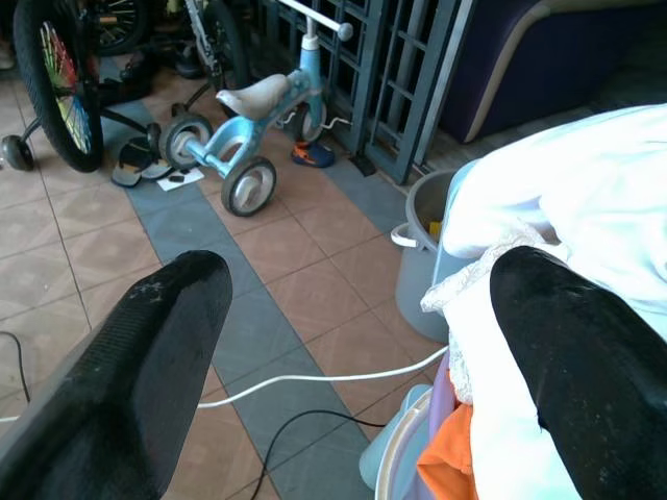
Let me check the distance from the grey bucket at pixel (417, 250) to the spot at (183, 133). Measure in millimetres. Use a full sentence.

In the real scene, the grey bucket at pixel (417, 250) and the spot at (183, 133) are separated by 767 millimetres, point to point.

What's the range from the camera to the spot at (589, 213) (millimetres)? Use a full sentence.

The spot at (589, 213) has a depth from the camera of 218 millimetres.

The grey bucket at pixel (417, 250) or the spot at (183, 133), farther from camera? Use a full sentence.

Between the grey bucket at pixel (417, 250) and the spot at (183, 133), the object deeper in the scene is the spot at (183, 133).

How far is the spot at (240, 484) located from the spot at (545, 326) (millimetres)? Use a full sentence.

The estimated distance from the spot at (545, 326) to the spot at (240, 484) is 824 millimetres.

From the spot at (444, 95), how far is the spot at (502, 153) (millimetres)? Reply in plain English.

Straight-line distance, the spot at (444, 95) to the spot at (502, 153): 983 millimetres.

Can you tell me whether the spot at (502, 153) or the spot at (573, 407) is closer to the camera? Use a full sentence.

Depth-wise, of the spot at (502, 153) and the spot at (573, 407), the nearer is the spot at (573, 407).

Is distance camera to the spot at (545, 326) smaller than 200 millimetres? Reply YES or NO.

YES

